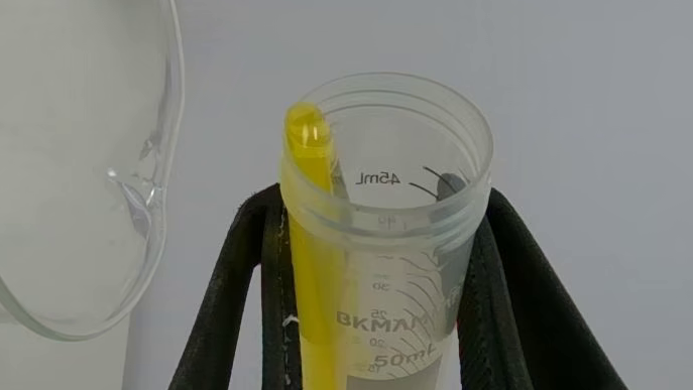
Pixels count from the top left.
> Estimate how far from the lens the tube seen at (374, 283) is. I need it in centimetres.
Maybe 10.7 cm.
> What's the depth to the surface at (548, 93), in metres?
The surface at (548, 93) sits about 0.384 m away.
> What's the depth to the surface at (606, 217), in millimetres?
Close to 365 mm.
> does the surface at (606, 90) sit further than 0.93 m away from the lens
no
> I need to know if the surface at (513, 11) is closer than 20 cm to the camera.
no
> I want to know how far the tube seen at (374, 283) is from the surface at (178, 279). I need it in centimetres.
I'd say 29.6 cm.
